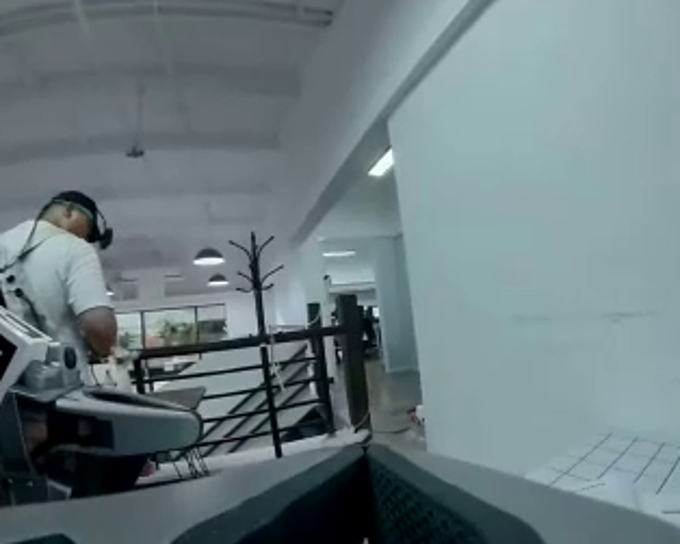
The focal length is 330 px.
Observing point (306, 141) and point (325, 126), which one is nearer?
point (325, 126)

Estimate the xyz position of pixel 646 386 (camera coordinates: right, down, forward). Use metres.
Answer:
(0.700, 0.261, 0.538)

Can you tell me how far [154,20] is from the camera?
6.412ft

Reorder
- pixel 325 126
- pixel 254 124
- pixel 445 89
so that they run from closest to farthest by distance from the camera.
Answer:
1. pixel 445 89
2. pixel 325 126
3. pixel 254 124

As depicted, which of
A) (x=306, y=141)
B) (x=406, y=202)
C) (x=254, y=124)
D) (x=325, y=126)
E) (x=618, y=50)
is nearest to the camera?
(x=618, y=50)

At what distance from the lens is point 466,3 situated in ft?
3.050

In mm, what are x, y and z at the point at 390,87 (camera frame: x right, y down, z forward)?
(245, -936, 1517)

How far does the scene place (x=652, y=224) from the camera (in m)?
0.535

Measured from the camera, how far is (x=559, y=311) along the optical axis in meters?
0.792

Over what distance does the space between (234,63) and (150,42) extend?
2.758 feet

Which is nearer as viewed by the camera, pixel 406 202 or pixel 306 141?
pixel 406 202

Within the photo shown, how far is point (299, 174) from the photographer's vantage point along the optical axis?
3521 mm

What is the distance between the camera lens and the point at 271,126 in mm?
4132

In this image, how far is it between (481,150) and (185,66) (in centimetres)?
314.0

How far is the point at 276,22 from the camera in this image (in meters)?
2.186

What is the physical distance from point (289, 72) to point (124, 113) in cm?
198.3

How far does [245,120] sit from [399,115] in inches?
117.08

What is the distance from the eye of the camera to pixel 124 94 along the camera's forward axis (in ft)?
9.778

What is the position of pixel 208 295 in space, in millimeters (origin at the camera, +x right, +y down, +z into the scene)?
(-2170, 383, 5219)

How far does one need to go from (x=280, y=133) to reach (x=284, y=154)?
36.2 centimetres

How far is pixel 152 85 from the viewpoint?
2965 mm

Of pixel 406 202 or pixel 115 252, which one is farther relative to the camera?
pixel 115 252

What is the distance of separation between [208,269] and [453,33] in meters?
5.097
